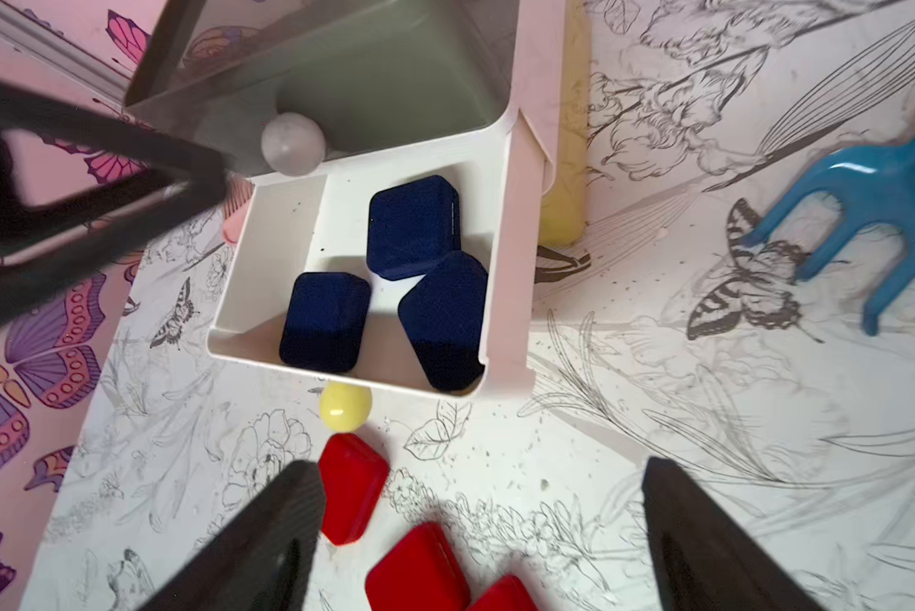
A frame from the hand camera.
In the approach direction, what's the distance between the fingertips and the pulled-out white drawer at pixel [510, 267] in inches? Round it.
Approximately 5 in.
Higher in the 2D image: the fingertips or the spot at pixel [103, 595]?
The fingertips are higher in the 2D image.
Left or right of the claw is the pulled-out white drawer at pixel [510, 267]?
Should be right.
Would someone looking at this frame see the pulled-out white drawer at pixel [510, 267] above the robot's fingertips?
Yes.
